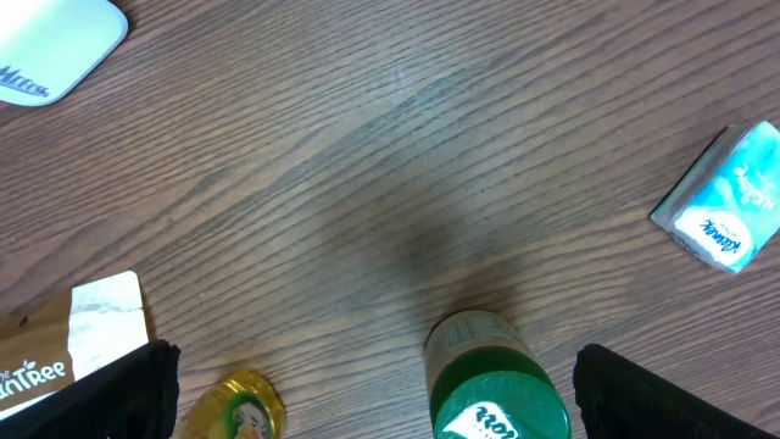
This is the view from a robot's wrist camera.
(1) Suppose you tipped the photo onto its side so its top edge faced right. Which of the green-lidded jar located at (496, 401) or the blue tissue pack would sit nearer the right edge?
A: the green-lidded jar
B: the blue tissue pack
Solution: B
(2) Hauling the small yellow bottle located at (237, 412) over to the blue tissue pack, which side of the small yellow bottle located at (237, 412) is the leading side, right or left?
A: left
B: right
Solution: B
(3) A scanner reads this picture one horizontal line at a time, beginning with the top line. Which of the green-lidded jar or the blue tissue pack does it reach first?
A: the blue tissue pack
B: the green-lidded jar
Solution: A
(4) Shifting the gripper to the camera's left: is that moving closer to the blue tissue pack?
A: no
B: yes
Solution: A
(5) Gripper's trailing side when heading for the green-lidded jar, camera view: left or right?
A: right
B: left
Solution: B
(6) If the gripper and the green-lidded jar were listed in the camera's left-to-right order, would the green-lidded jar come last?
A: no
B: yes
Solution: B
